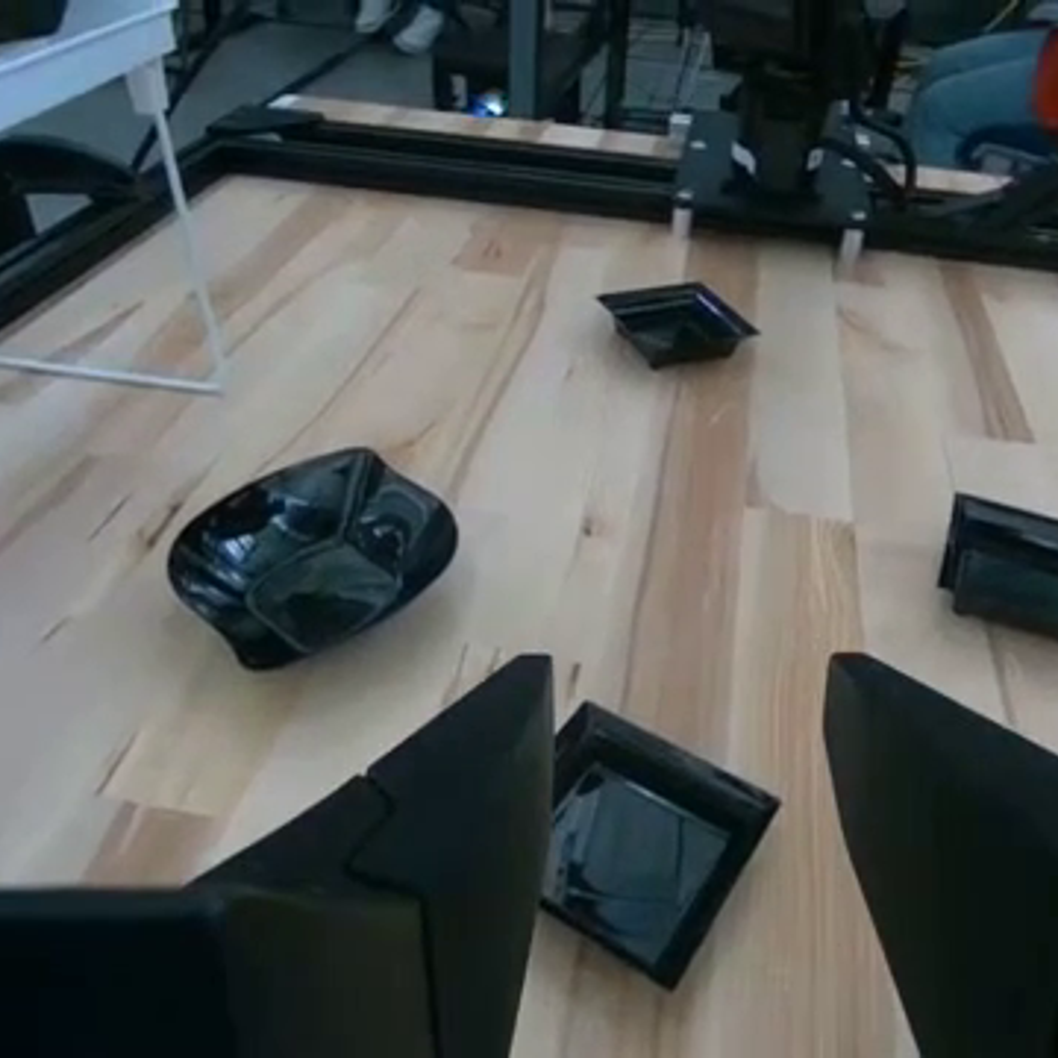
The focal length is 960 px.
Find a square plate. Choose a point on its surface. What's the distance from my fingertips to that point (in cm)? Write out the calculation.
Where the fingertips would meet: at (696, 704), depth ~ 11.0 cm
Square plate: at (648, 839), depth ~ 25.0 cm
Ahead = object depth - fingertip depth = 25.0 - 11.0 = 14.0 cm
Right of the fingertips ~ 0.0 cm
Down from the fingertips ~ 6.0 cm
Distance = sqrt(ahead**2 + right**2 + down**2) = sqrt(14.0**2 + 0.0**2 + 6.0**2) = 15.2 cm
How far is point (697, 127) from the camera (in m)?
0.638
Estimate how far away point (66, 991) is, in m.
0.036
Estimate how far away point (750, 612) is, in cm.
33.3
